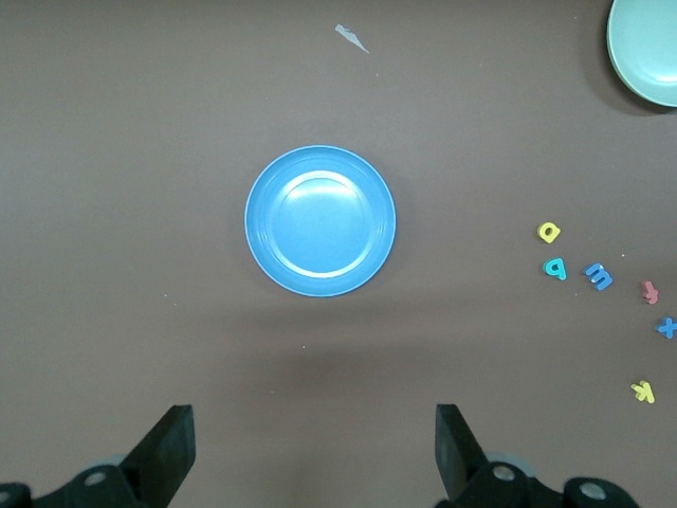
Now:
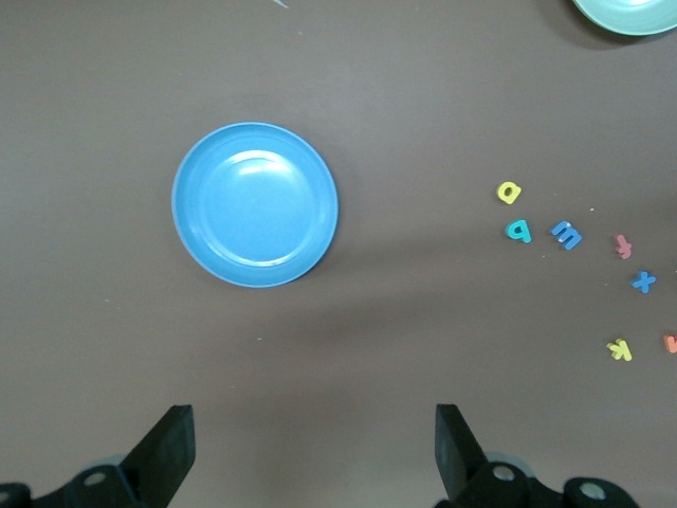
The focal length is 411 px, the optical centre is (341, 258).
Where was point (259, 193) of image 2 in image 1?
[323, 209]
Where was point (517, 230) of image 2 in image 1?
[554, 267]
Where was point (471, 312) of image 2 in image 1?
[505, 341]
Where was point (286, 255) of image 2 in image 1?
[340, 269]
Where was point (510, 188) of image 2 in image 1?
[550, 229]
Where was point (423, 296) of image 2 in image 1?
[462, 321]
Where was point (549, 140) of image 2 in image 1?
[588, 189]
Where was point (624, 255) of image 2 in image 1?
[651, 301]
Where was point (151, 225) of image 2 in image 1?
[219, 229]
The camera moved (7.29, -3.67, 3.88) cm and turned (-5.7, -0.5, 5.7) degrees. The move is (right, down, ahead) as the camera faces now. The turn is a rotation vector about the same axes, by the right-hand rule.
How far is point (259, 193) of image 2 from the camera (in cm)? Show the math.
Match in image 1: (323, 209)
Lens distortion: small
Without the rotation = (323, 209) rotated by (5.7, 0.5, -5.7) degrees = (319, 169)
Parallax in x = 319 - 259 = 60 px
Pixels from centre = 319 - 341 = -22 px
Depth = (focal length · move right - pixels from centre · move ahead) / parallax = (411 · 7.29 - (-22) · 3.88) / 60 = (2996.19 - (-85.36)) / 60 = 3081.55 / 60 = 51.4 cm
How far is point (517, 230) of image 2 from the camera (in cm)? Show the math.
Match in image 1: (554, 267)
Lens distortion: small
Without the rotation = (554, 267) rotated by (5.7, 0.5, -5.7) degrees = (558, 204)
Parallax in x = 558 - 517 = 41 px
Pixels from centre = 558 - 341 = 217 px
Depth = (focal length · move right - pixels from centre · move ahead) / parallax = (411 · 7.29 - 217 · 3.88) / 41 = (2996.19 - 841.96) / 41 = 2154.23 / 41 = 52.5 cm
